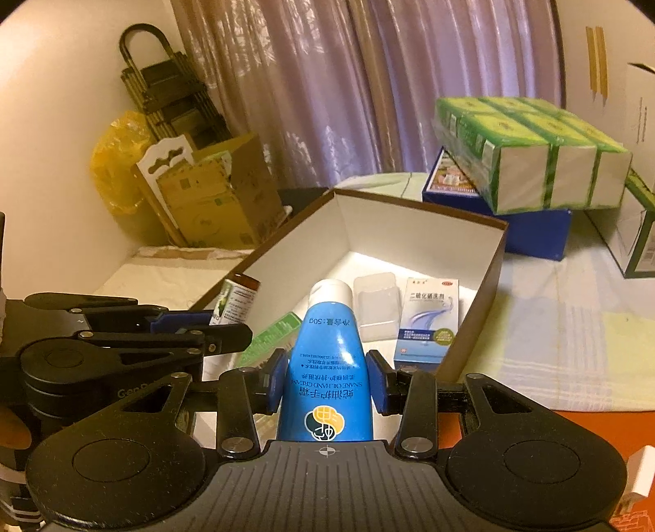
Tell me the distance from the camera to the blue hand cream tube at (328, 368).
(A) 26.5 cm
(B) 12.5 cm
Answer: (B) 12.5 cm
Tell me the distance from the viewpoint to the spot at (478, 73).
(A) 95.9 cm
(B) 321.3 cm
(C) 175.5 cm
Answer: (A) 95.9 cm
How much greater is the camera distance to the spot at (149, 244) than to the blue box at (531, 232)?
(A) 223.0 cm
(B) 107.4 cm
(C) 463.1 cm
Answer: (B) 107.4 cm
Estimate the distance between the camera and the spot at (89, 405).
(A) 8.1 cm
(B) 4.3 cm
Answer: (A) 8.1 cm
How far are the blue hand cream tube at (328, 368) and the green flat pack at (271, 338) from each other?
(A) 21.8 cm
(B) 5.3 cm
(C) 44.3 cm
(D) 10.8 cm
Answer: (A) 21.8 cm
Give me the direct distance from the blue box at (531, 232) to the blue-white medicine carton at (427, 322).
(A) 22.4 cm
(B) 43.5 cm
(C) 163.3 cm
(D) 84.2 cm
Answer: (A) 22.4 cm
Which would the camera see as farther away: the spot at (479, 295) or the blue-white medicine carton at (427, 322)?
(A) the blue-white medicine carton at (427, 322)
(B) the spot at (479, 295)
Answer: (A) the blue-white medicine carton at (427, 322)
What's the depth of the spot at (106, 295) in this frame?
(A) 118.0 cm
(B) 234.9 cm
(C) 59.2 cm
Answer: (A) 118.0 cm
